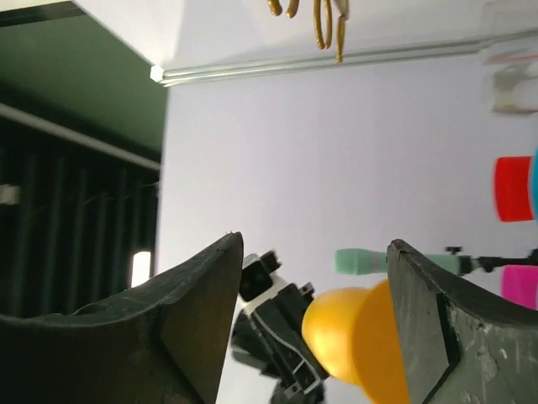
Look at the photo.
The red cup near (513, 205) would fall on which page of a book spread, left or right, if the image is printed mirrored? left
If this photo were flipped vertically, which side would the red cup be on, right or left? right
